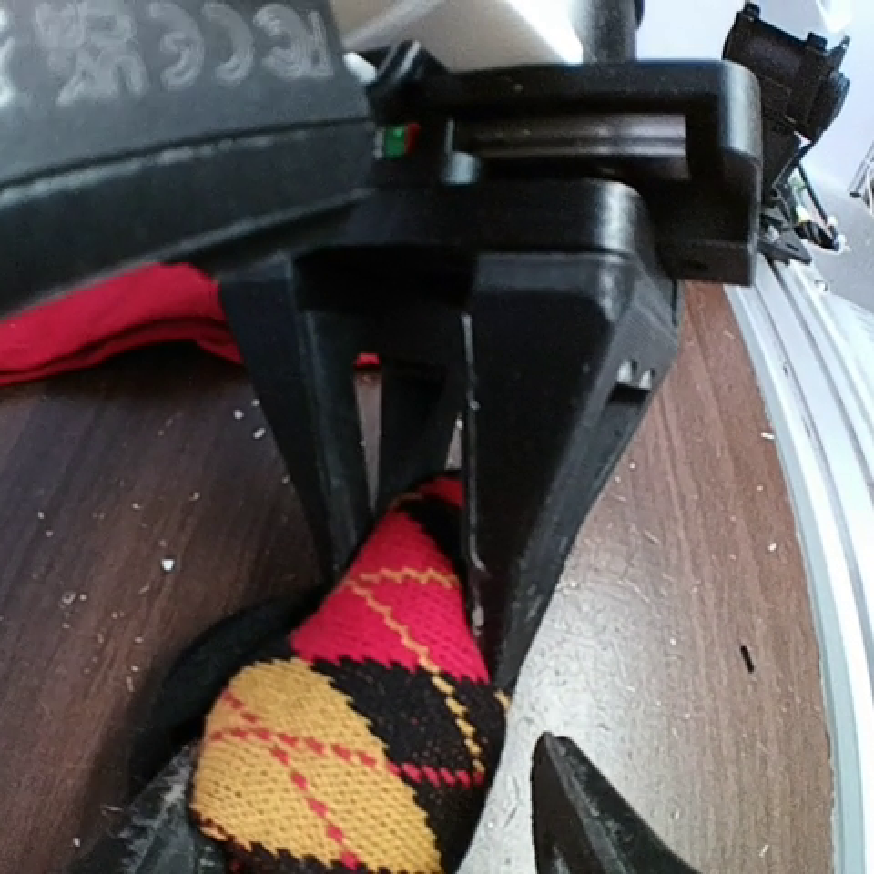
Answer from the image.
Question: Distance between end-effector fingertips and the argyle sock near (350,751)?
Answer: 19 mm

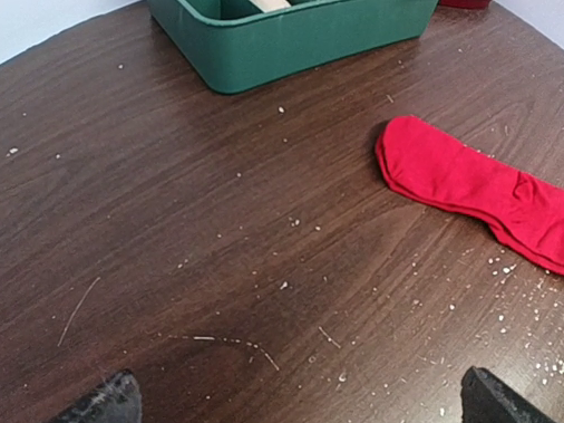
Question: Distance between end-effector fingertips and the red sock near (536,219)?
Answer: 275 mm

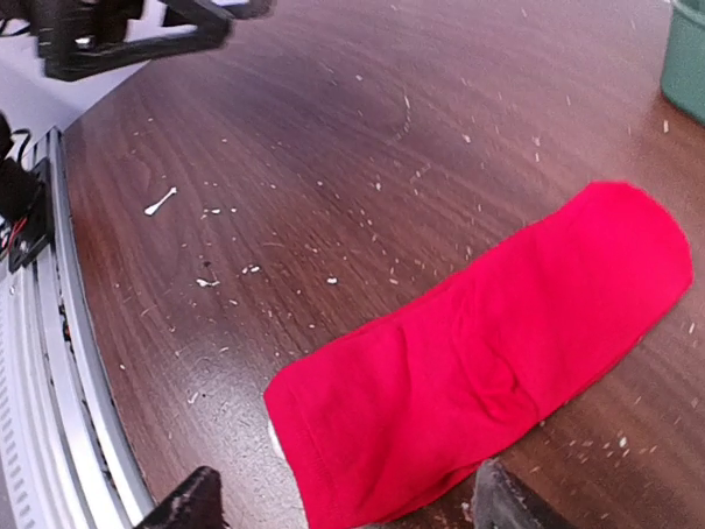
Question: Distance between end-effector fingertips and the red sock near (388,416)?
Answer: 71 mm

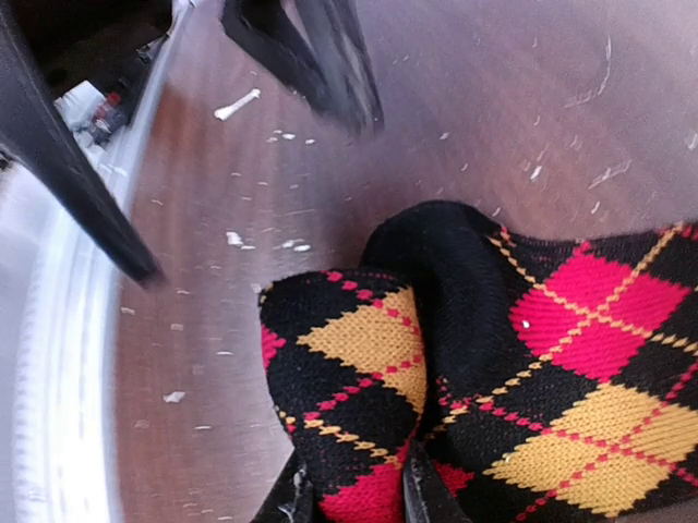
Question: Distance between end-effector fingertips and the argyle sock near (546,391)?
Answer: 52 mm

